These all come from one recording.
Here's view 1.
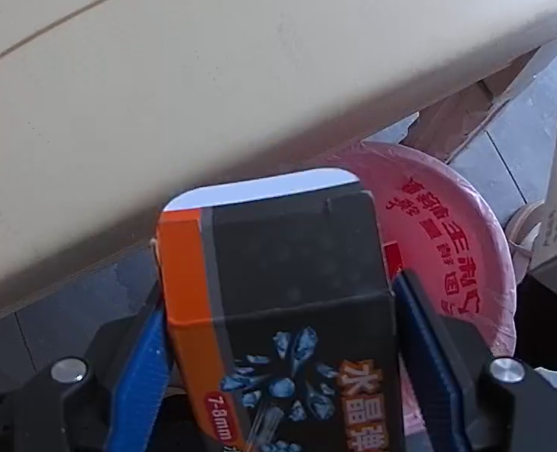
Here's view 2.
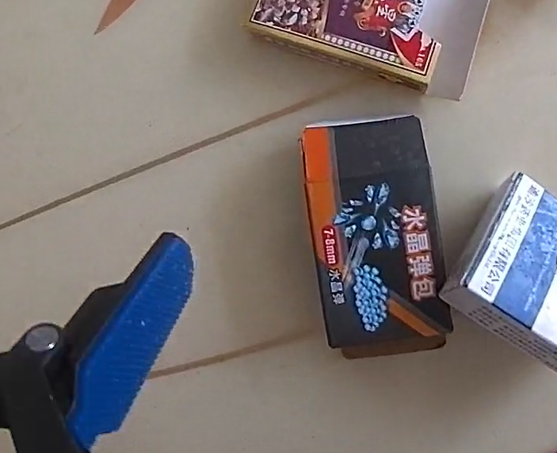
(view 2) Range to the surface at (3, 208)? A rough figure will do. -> About 260 mm
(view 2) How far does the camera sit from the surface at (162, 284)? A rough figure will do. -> About 108 mm
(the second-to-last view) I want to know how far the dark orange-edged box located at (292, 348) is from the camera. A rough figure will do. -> About 101 mm
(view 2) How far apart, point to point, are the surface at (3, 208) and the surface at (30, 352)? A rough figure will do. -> About 217 mm
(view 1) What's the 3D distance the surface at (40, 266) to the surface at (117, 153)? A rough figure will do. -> About 65 mm
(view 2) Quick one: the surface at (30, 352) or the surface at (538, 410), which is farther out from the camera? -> The surface at (538, 410)
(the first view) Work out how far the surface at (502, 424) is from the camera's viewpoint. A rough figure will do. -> About 69 mm
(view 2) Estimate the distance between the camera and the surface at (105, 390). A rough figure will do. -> About 83 mm
